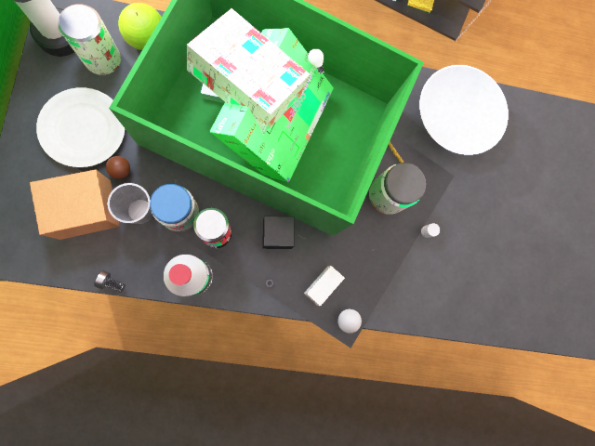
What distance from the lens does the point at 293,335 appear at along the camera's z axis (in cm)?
165.9

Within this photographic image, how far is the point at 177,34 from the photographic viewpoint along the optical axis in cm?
76.2

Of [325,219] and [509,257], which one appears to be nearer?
[325,219]

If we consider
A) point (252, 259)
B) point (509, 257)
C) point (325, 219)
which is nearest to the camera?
point (325, 219)

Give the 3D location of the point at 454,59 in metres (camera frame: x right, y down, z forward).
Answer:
(0.671, -0.698, 1.889)

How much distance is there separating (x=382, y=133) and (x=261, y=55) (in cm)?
23.9

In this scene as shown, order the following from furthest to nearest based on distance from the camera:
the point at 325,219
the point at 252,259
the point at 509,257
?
the point at 509,257, the point at 252,259, the point at 325,219

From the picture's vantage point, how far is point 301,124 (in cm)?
80.3

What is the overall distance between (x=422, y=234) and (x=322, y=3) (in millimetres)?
1369

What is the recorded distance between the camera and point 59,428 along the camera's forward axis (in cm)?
77.7

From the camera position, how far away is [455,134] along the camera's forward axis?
2.969 feet

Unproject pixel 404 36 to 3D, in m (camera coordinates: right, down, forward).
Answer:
(0.456, -0.789, 1.878)

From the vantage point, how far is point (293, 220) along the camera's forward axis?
792 mm

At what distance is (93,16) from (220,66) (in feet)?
0.788

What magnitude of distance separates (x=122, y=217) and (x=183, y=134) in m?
0.195

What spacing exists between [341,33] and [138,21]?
0.355 m

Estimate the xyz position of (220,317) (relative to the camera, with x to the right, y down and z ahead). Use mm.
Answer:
(-278, 343, 1641)

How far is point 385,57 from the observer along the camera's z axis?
0.755 m

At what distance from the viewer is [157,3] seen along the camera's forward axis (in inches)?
70.06

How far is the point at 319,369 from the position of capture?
1.652 metres

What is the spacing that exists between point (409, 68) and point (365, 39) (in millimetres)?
90

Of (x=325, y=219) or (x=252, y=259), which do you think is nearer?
(x=325, y=219)
